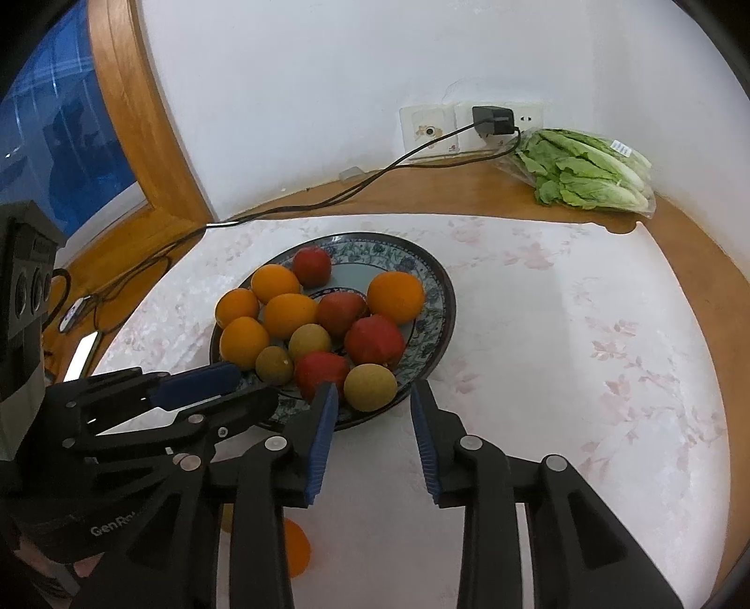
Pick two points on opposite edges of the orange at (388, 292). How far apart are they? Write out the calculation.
True size ≈ 3.4 cm
Opposite edges: (369, 284), (421, 307)
Size in the image = √((421 - 369)² + (307 - 284)²) = 57 px
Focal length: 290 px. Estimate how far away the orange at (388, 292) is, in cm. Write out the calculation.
Distance from the camera = focal length × true size / size in the image = 290 × 3.4 / 57 = 17.3 cm
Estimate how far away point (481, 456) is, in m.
0.071
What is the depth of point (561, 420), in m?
0.125
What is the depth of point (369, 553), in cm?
10.2
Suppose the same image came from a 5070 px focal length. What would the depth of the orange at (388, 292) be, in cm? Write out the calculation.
Distance from the camera = focal length × true size / size in the image = 5070 × 3.4 / 57 = 302.4 cm
